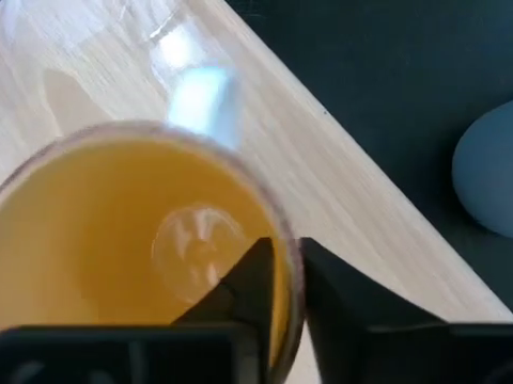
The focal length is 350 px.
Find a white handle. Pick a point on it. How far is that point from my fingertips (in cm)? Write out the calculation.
Where the fingertips would meet: pixel (287, 255), depth ≈ 11.0 cm
White handle: pixel (200, 98), depth ≈ 19.4 cm
Forward = object depth - fingertip depth = 19.4 - 11.0 = 8.4 cm
Right of the fingertips ≈ -4.1 cm
Down from the fingertips ≈ -7.3 cm
Distance = sqrt(forward^2 + right^2 + down^2) = sqrt(8.4^2 + (-4.1)^2 + (-7.3)^2) = 11.9 cm
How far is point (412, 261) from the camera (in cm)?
18.7
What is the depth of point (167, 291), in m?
0.157
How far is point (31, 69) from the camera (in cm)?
20.1
